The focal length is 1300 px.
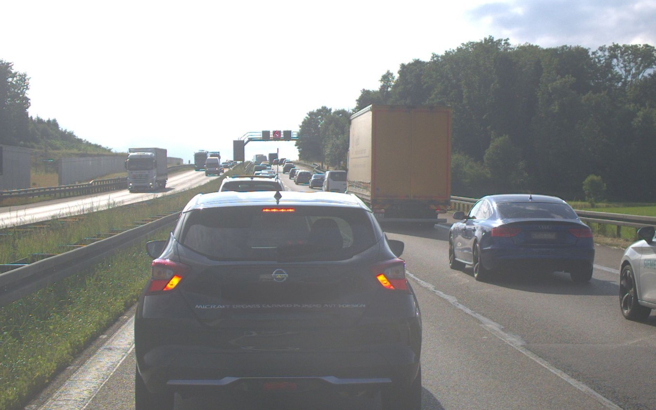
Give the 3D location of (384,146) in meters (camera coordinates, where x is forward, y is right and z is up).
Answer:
(40.71, 1.78, 1.83)

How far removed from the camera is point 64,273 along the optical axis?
13863 mm

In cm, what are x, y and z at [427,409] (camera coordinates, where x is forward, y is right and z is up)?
(876, 67, -137)

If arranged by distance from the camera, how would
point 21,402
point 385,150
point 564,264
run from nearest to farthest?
point 21,402 < point 564,264 < point 385,150

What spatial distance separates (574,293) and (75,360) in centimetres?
967

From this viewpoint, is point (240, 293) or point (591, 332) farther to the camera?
point (591, 332)

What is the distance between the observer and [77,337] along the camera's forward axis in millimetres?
12018

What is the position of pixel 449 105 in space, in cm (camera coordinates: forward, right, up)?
(4114, 386, 313)

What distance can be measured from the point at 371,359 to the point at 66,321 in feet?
17.2

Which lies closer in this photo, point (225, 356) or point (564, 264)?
point (225, 356)

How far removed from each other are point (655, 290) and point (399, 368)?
739 cm

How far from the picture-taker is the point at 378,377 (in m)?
7.34

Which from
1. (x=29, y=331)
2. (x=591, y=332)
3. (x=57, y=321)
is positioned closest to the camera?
(x=29, y=331)

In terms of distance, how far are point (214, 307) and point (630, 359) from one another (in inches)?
203

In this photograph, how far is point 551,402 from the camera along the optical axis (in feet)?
29.7

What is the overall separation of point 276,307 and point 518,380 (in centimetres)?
343

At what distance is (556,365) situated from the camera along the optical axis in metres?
11.0

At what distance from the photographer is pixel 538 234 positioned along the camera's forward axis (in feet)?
64.1

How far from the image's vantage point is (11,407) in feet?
27.3

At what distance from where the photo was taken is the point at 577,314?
15.6m

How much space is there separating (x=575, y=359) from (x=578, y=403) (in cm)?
236

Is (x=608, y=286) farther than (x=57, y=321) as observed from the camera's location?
Yes

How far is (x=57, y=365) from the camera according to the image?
10.1 metres
